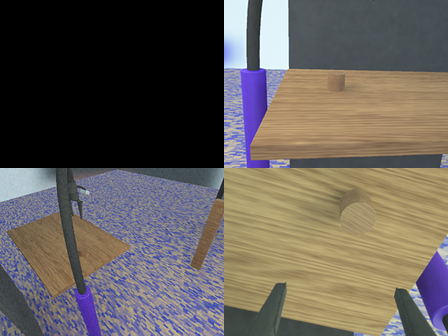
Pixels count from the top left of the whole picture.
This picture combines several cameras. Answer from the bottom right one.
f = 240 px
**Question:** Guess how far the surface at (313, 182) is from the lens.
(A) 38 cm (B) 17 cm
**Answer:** A

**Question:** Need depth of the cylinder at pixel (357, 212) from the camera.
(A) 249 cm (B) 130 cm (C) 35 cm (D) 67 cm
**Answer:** C

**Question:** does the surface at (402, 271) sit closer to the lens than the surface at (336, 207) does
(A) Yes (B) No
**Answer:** B

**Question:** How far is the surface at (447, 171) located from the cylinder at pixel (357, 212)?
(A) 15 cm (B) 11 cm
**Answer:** A

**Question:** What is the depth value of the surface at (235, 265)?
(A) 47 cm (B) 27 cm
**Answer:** A

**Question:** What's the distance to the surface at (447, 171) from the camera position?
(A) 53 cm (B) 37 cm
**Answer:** B

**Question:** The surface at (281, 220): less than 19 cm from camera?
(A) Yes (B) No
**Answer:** B

